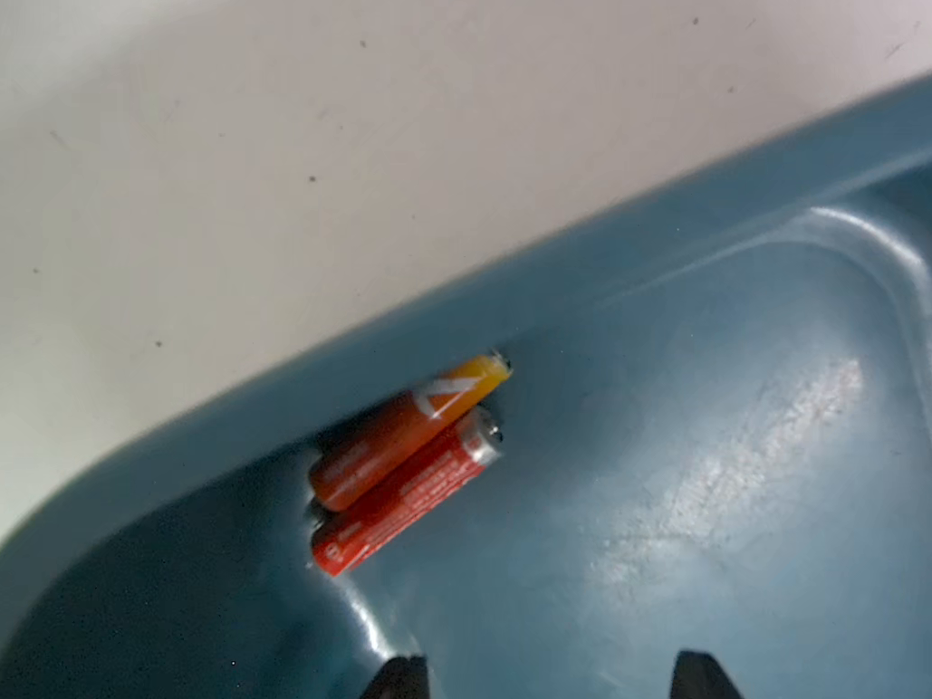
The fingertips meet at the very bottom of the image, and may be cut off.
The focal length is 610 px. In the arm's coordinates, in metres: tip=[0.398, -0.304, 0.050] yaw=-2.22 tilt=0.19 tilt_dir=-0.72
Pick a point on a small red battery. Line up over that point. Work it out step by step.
Small red battery: at (434, 473)
Going straight down, the gripper lands at: (555, 540)
Gap right in the picture: about -0.023 m
Gap up in the picture: about 0.022 m
Picture right, in the arm's axes = (cos(yaw), sin(yaw)) = (cos(-2.22), sin(-2.22)) = (-0.605, -0.797)
Picture up, in the arm's axes = (-sin(yaw), cos(yaw)) = (0.797, -0.605)
Move = gap right * picture right + gap up * picture up = -0.023 * (-0.605, -0.797) + 0.022 * (0.797, -0.605) = (0.031, 0.005) m
New position = tip + move = (0.398, -0.304) + (0.031, 0.005) = (0.429, -0.299) m
Distance to move = sqrt(0.031^2 + 0.005^2) = 0.031 m
Already lined up (within 0.02 m)? 0.031 >= 0.02, so no
